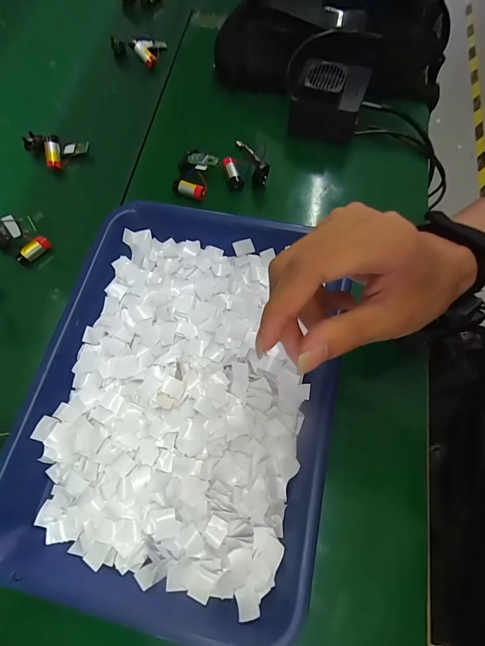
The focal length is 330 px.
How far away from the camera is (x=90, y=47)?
46.4 cm

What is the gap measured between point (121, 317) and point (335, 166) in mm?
327

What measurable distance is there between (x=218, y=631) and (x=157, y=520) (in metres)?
0.08

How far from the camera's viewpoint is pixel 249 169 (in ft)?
1.25

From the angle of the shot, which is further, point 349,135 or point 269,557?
point 349,135

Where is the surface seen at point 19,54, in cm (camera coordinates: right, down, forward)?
(-31.3, -37.9, 46.0)

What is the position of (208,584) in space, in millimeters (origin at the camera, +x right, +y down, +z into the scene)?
(-25, 190, 238)

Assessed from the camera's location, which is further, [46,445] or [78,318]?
[78,318]

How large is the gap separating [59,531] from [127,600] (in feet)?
0.26

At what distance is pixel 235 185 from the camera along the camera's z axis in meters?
0.38

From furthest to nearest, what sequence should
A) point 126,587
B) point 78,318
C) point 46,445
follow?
point 78,318, point 46,445, point 126,587

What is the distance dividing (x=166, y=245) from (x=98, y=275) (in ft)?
0.25

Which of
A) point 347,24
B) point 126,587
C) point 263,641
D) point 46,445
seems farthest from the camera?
point 347,24

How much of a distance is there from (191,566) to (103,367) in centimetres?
17.6

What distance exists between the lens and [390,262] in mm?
149

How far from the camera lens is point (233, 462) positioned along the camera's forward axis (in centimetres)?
26.2

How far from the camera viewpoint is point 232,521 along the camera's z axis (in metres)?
0.25

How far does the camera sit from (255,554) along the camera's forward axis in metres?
0.24

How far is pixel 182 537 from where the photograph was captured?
0.24 meters

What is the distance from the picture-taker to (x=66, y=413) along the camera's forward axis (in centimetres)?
28.9

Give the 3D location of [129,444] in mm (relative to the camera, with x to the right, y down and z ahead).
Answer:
(-95, 102, 275)

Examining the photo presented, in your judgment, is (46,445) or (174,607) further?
(46,445)

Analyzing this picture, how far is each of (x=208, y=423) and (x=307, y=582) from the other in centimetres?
13.0
